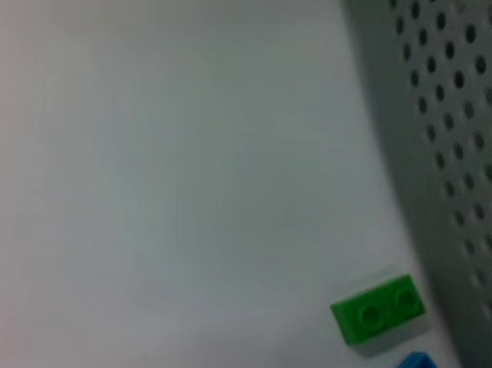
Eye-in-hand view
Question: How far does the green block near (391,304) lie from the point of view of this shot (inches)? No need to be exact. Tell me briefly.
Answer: Maybe 8 inches.

